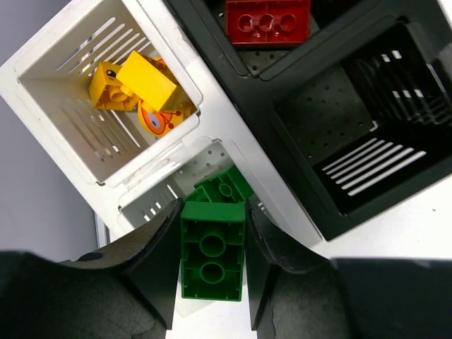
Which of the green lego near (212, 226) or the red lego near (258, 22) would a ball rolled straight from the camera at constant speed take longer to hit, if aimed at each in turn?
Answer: the red lego
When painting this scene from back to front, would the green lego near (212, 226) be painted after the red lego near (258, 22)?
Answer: yes
